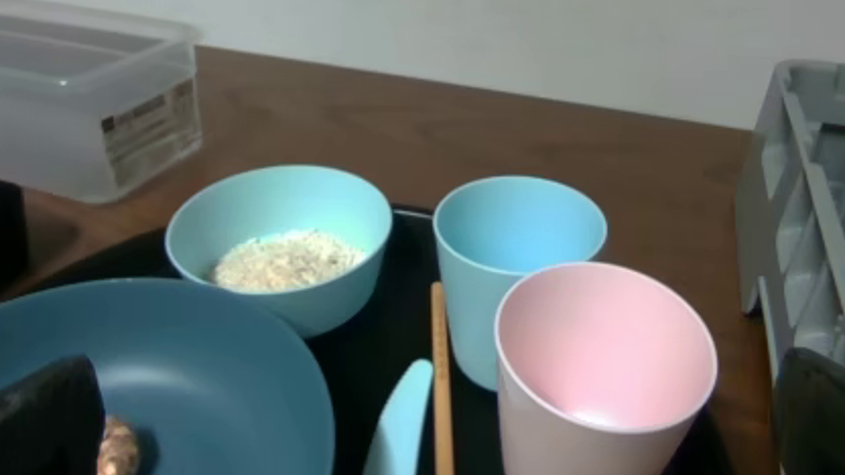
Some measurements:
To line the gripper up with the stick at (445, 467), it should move 3 millimetres right and 154 millimetres down.
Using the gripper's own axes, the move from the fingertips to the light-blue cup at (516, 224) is 38 millimetres right, 89 millimetres down and 212 millimetres forward.
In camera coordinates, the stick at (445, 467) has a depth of 271 millimetres.
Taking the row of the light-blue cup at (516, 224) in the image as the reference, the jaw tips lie below it.
